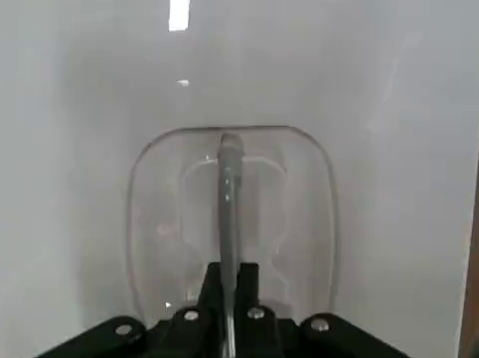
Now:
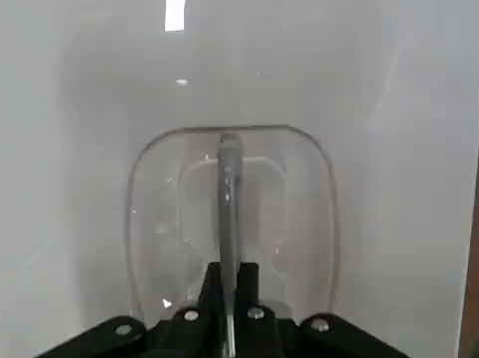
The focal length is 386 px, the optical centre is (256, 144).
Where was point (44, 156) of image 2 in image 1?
[43, 156]
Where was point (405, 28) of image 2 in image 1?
[410, 26]
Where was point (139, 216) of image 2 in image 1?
[140, 217]
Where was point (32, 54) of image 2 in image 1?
[31, 52]
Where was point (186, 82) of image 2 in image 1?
[187, 83]
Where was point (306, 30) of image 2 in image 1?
[310, 28]
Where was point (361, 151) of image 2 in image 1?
[364, 151]
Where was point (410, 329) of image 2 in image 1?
[413, 330]
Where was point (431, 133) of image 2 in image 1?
[436, 133]
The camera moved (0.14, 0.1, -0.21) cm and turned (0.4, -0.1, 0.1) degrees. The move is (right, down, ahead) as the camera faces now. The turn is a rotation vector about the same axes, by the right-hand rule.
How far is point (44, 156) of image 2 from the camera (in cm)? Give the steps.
In image 1: (43, 156)
Lens distortion: small
Corrected for the turn = (43, 156) rotated by (-0.4, 0.1, -0.1) degrees = (44, 159)
Shift in y = 159 - 156 = 3 px, too small to triangulate
Depth ≈ 15.1 cm
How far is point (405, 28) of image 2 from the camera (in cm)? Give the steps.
In image 1: (410, 26)
Lens distortion: small
Corrected for the turn = (410, 26) rotated by (-0.4, 0.1, -0.1) degrees = (410, 29)
Shift in x = 410 - 405 = 5 px, too small to triangulate
Depth ≈ 15.6 cm
